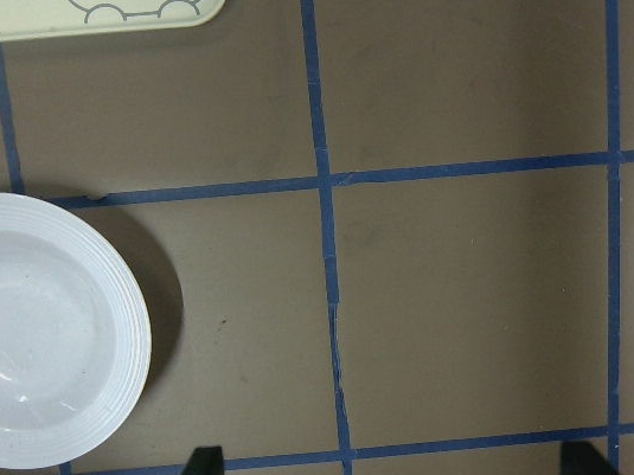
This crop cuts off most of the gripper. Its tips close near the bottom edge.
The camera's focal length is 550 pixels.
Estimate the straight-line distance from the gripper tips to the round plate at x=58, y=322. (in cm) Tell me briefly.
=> 38.8 cm.
